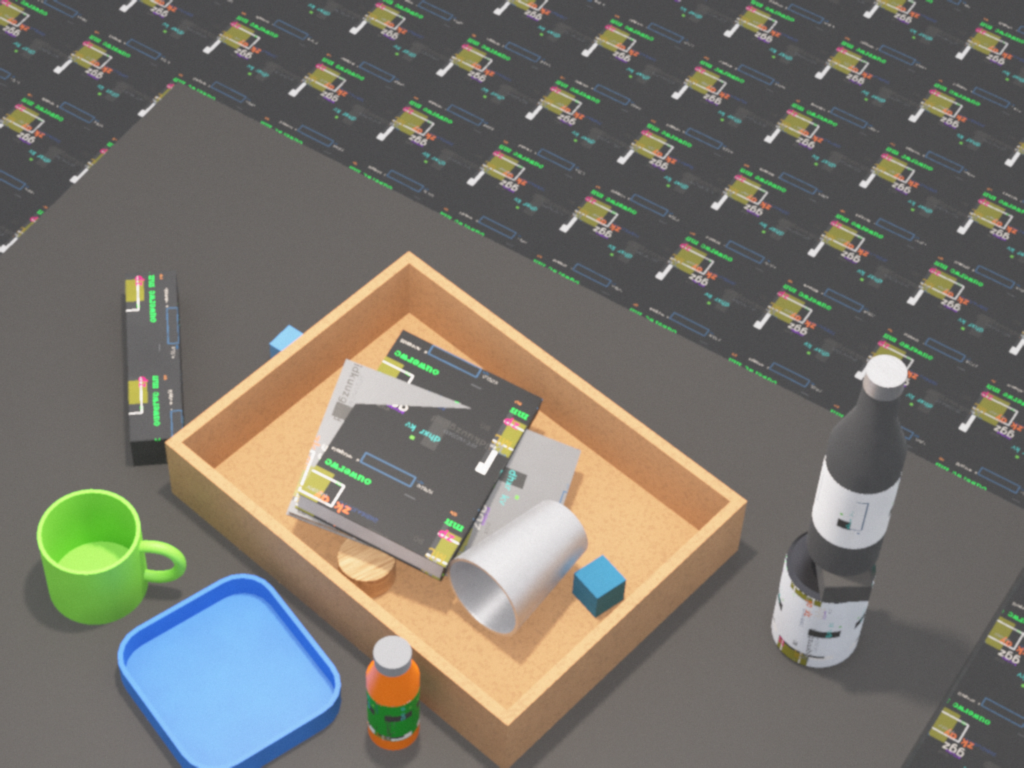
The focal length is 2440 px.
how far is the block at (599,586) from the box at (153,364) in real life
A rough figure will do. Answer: 0.5 m
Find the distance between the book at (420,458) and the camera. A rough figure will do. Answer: 2.1 m
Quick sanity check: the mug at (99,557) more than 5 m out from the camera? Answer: no
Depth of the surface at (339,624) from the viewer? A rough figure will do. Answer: 2.1 m
